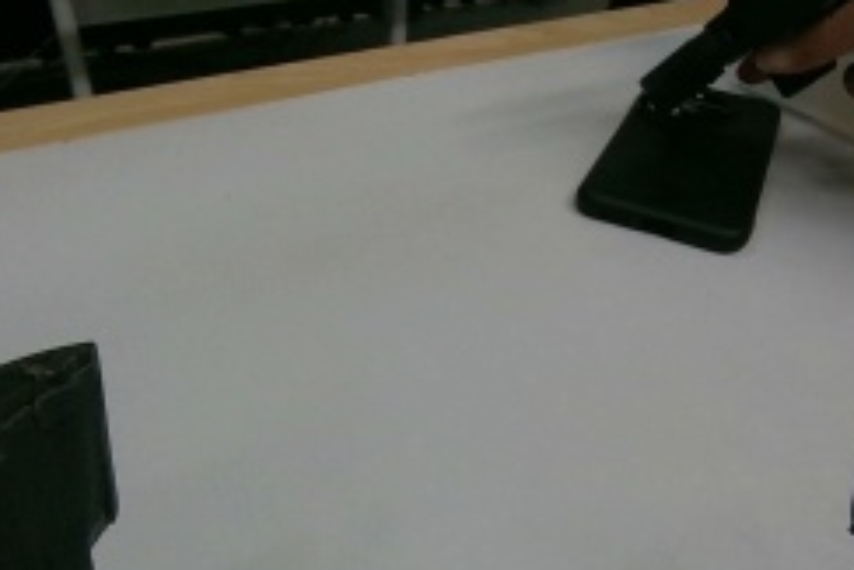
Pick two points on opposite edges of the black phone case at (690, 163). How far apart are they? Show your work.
Physical size ≈ 7.3 cm
Endpoints: (608, 144), (761, 181)
Size in the image = √((761 - 608)² + (181 - 144)²) = 157 px
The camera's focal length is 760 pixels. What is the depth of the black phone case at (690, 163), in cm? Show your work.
Depth = focal length · physical size / size in the image = 760 · 7.3 / 157 = 35.3 cm
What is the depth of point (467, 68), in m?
0.468
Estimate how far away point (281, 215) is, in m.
0.328
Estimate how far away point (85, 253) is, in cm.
30.0
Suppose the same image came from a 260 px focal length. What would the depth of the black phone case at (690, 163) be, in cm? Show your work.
Depth = focal length · physical size / size in the image = 260 · 7.3 / 157 = 12.1 cm
